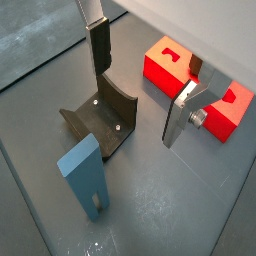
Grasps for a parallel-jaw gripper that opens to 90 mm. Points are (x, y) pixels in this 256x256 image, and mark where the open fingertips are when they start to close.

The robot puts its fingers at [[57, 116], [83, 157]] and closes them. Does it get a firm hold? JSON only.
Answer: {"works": false, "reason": "finger_hits_object"}

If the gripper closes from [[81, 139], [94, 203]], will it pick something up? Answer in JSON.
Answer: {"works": true}

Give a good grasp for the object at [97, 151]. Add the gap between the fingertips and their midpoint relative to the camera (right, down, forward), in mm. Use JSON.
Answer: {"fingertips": [[61, 192], [105, 149]], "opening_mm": 58, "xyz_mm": [-46, 35, 175]}

